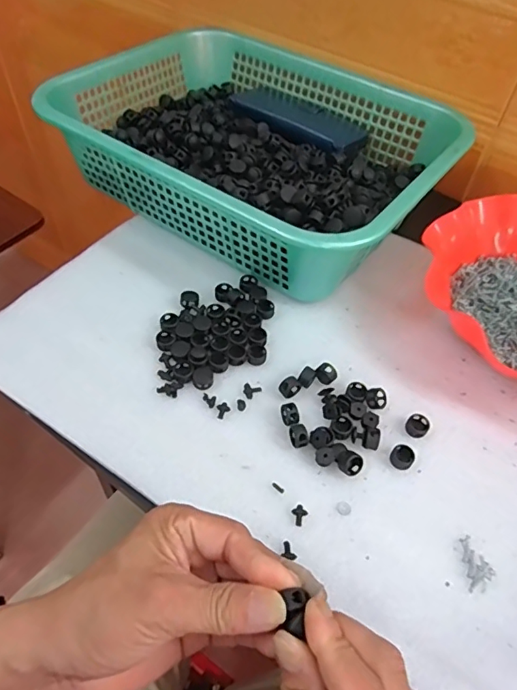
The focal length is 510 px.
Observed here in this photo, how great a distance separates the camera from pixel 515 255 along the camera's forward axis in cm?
51.9

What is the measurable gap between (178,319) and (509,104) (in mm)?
412

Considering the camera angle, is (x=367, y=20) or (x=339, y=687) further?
(x=367, y=20)

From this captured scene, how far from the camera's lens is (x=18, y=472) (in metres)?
1.168

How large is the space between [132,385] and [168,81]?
1.423ft

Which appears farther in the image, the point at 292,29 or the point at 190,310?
the point at 292,29

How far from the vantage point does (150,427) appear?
0.397 meters

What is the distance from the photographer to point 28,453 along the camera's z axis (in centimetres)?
118.7

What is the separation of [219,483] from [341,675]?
6.90 inches

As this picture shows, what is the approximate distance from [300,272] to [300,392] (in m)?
0.109

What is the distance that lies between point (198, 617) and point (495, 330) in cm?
36.1

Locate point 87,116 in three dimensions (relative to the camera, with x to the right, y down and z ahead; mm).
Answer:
(-193, -258, 577)

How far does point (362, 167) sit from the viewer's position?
551 mm

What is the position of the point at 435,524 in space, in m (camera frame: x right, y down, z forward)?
(0.126, 0.127, 0.361)

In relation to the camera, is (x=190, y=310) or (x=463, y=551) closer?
(x=463, y=551)

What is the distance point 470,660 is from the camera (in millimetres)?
310

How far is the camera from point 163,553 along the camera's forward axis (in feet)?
0.862

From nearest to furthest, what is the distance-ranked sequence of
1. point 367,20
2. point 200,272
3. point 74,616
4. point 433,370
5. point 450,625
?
point 74,616
point 450,625
point 433,370
point 200,272
point 367,20

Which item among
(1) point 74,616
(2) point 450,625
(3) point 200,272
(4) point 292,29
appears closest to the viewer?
(1) point 74,616

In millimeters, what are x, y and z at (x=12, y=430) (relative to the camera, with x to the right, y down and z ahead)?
(-586, 204, 1210)

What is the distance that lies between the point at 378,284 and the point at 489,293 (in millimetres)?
104

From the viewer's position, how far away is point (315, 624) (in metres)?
0.230

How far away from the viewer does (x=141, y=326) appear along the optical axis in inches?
17.94
